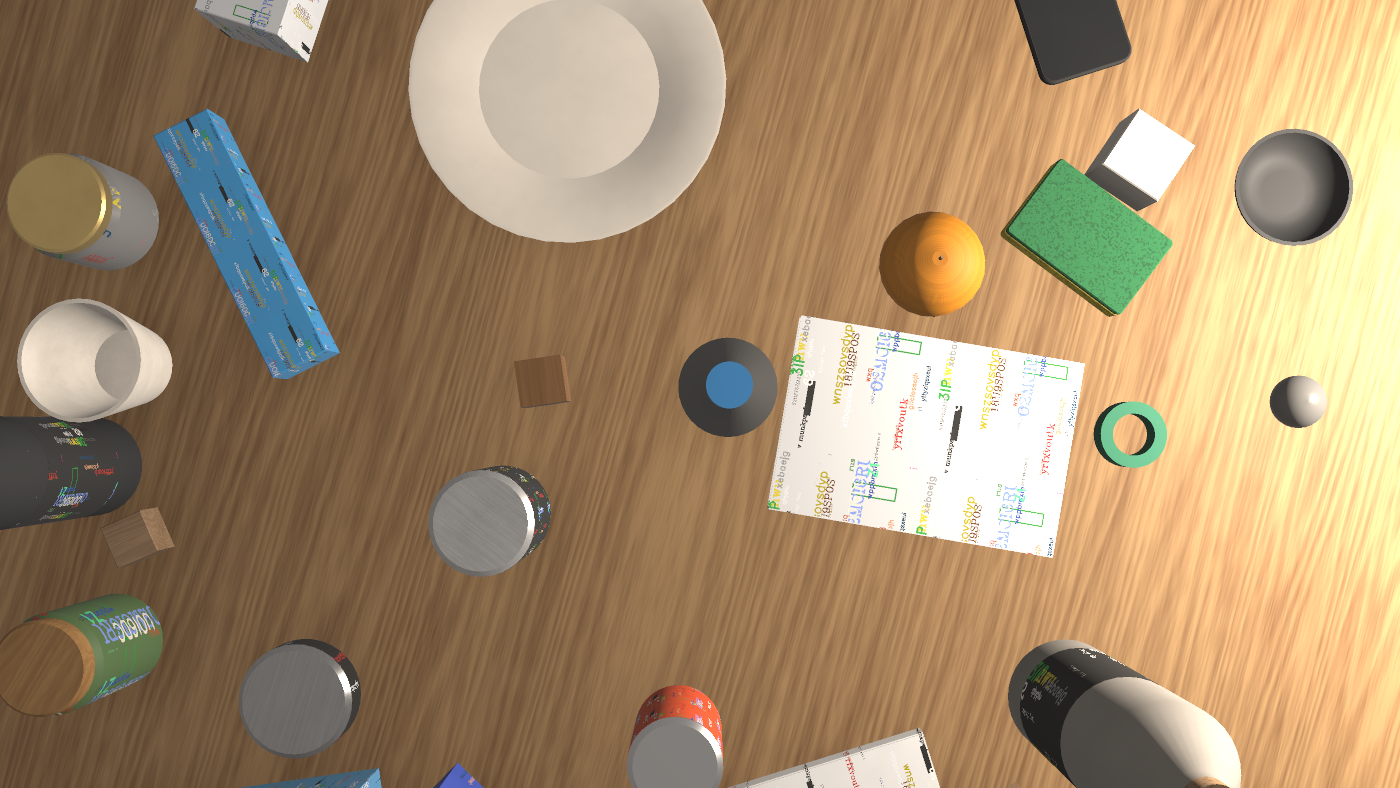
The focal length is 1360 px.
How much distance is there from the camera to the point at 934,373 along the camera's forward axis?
1032 millimetres

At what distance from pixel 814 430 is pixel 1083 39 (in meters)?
0.367

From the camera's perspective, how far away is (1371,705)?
1048mm

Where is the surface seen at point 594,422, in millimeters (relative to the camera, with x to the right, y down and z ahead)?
(-82, 22, 1054)

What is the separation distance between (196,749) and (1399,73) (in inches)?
42.05

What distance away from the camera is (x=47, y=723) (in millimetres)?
1051

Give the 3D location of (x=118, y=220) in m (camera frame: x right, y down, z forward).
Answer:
(-0.420, -0.125, 0.984)

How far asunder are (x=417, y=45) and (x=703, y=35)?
8.63 inches

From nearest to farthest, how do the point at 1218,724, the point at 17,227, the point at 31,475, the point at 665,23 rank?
the point at 1218,724 < the point at 31,475 < the point at 17,227 < the point at 665,23

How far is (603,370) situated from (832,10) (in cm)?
33.2

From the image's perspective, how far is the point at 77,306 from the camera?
97.6 centimetres

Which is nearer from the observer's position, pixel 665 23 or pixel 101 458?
pixel 101 458

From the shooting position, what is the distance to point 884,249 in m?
1.012

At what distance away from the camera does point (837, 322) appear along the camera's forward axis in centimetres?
103.3

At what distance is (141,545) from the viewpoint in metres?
1.021

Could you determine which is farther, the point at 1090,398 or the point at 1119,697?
the point at 1090,398

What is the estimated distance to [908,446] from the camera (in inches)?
40.60
